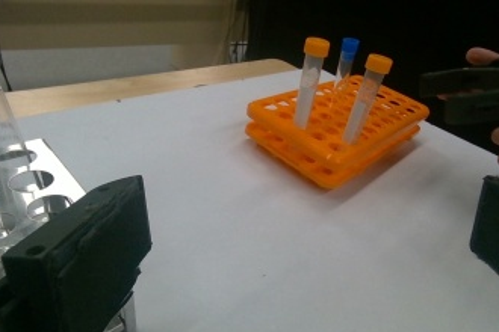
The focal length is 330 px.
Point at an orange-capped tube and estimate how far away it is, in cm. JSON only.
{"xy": [316, 46], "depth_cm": 27.6}
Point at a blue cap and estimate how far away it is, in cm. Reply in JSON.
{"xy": [350, 41], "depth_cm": 32.7}
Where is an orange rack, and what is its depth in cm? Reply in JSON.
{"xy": [330, 160], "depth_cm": 29.6}
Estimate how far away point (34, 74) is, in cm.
171.5
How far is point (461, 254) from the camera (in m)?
0.299
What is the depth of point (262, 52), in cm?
152.4
